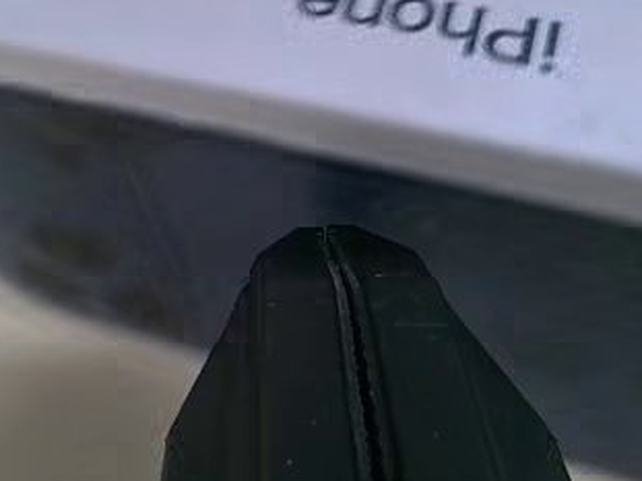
[request] Guess how far the point at 498,411 is from the lens. No need to be exact. Say it as you would aloud.
[reply] Seven centimetres.
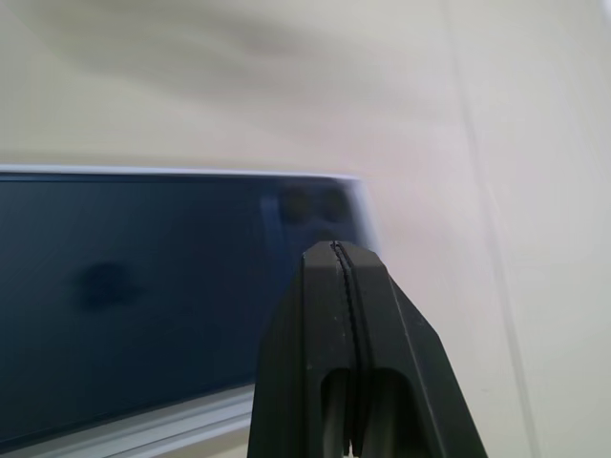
[request] Guess how far the point at 398,392 is from the lens. No need to be exact. Say it as you would aloud.
[reply] Six centimetres.
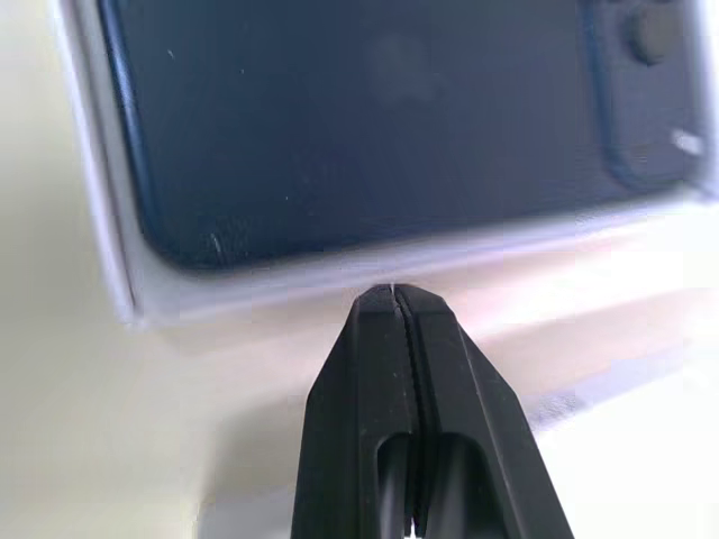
[request] Guess how far the point at 134,246 is from the lens. No need to be exact. Say it as you would aloud.
[reply] Nine centimetres.
